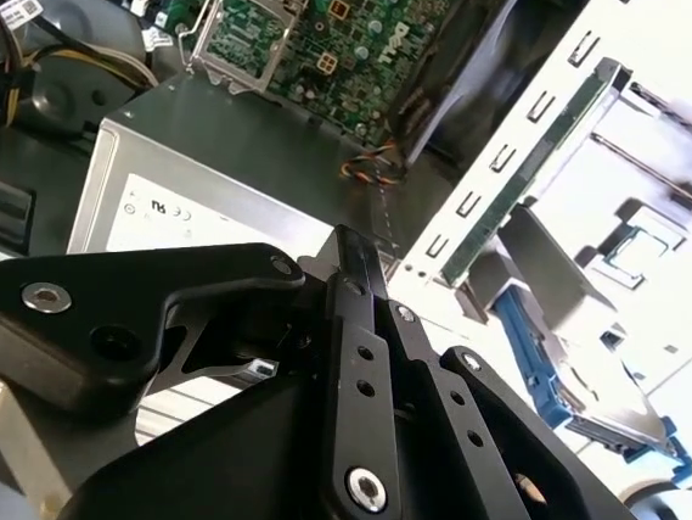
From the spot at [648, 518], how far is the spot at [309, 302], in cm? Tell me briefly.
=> The vector from the spot at [648, 518] to the spot at [309, 302] has a length of 248.0cm.
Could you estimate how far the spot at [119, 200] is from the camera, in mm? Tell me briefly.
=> The camera sees the spot at [119, 200] at a depth of 211mm.
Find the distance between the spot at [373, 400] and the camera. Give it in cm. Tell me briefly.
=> Measured from the camera, the spot at [373, 400] is 7.9cm away.
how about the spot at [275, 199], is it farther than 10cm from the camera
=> yes
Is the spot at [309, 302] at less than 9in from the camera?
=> yes
